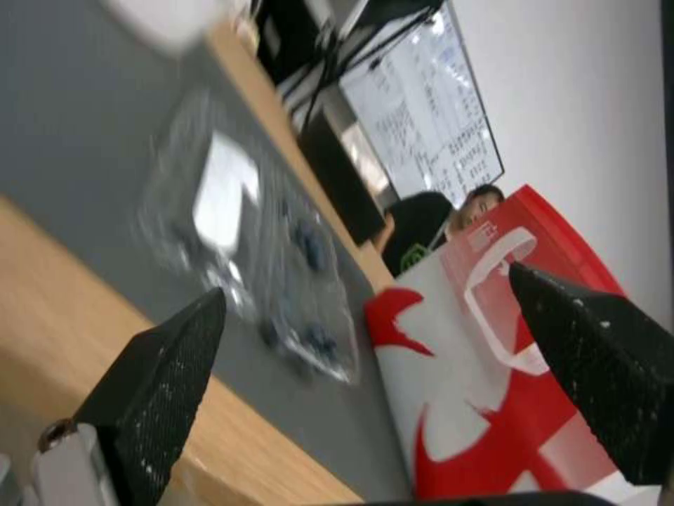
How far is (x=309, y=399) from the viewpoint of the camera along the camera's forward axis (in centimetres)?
30.5

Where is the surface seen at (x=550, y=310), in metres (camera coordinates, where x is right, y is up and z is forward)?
(0.061, -0.012, 0.098)

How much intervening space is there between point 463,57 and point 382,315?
2.474 m

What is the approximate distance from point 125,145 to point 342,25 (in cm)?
109.8

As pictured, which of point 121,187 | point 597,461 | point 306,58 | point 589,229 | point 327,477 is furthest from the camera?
point 589,229

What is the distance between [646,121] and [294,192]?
147.53 inches

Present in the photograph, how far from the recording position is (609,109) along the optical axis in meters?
2.855

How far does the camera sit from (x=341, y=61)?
1.851 meters

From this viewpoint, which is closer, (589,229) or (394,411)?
(394,411)

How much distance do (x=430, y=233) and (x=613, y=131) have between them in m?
2.156

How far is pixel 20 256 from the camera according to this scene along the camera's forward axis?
14.7cm

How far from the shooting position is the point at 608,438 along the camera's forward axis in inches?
3.10

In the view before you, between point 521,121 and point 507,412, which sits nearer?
point 507,412

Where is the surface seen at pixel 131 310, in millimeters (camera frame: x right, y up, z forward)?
(-111, -22, 184)

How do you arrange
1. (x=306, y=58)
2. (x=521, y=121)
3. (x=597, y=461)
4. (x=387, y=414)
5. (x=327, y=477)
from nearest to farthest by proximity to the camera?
1. (x=327, y=477)
2. (x=597, y=461)
3. (x=387, y=414)
4. (x=306, y=58)
5. (x=521, y=121)

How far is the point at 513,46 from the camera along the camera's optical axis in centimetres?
255.8

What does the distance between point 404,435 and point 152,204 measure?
362 mm

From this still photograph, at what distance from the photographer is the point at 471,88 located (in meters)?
2.635

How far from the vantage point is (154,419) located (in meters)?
0.077

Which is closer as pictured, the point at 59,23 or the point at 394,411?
the point at 59,23

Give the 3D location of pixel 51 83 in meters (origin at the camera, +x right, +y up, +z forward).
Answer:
(-0.171, 0.078, 0.202)

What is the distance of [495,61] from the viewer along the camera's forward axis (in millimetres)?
2585

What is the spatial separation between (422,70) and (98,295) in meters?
2.677
